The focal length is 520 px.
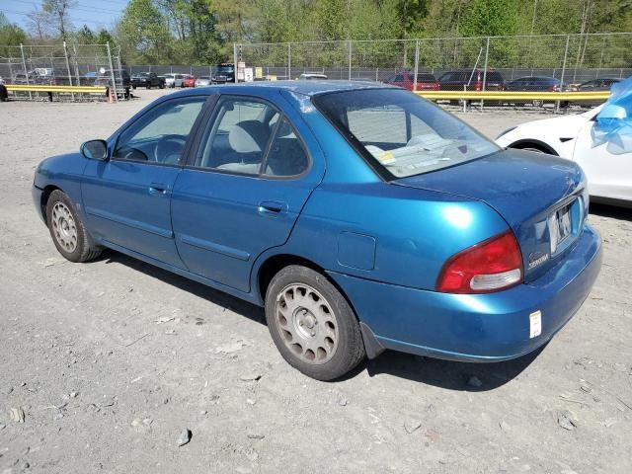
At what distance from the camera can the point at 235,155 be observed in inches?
133

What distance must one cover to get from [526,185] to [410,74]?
854 inches

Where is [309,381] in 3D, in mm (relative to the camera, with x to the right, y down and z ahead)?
(-38, 849, 3082)

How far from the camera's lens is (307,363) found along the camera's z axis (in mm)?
3072

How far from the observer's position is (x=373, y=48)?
24359 millimetres

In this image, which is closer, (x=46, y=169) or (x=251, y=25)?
(x=46, y=169)

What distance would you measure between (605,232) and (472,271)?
4.00 meters

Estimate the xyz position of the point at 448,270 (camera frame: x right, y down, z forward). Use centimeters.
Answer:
(60, 15, 236)

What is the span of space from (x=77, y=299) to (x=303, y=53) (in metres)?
23.1

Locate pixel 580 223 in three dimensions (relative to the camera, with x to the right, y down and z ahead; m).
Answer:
(1.54, -0.08, 3.07)

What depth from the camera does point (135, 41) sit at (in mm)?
75062

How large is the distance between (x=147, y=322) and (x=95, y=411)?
1032mm

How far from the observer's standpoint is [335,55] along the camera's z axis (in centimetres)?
2508

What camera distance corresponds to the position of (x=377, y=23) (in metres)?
44.2

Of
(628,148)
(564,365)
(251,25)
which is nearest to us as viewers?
(564,365)

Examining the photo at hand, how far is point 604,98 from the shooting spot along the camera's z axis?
57.4ft

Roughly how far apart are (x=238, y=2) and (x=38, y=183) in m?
68.5

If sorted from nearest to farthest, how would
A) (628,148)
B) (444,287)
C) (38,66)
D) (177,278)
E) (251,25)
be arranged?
1. (444,287)
2. (177,278)
3. (628,148)
4. (38,66)
5. (251,25)

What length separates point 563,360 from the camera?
3205 mm

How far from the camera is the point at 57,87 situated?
28.7 meters

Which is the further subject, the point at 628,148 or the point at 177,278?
the point at 628,148

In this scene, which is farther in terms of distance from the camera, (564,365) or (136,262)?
(136,262)

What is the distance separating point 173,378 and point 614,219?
17.4 feet
